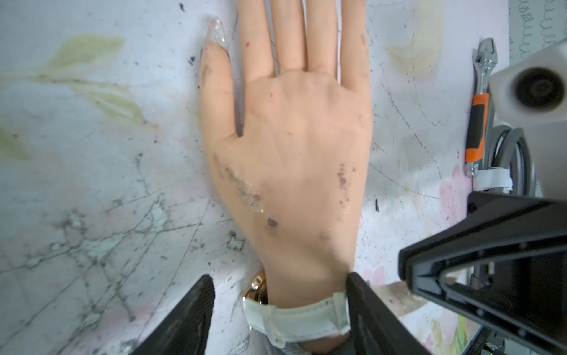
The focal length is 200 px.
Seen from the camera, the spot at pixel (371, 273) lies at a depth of 18.5cm.
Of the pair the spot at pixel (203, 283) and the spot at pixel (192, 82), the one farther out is the spot at pixel (192, 82).
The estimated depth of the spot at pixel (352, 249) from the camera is 10.9cm.
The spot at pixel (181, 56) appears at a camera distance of 10.5cm.
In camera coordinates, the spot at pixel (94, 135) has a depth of 8.9cm.
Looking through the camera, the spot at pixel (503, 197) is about 11.2cm away.
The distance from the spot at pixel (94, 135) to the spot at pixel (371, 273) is 22.0cm.
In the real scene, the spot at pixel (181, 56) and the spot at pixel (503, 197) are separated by 19.3cm, point to point.
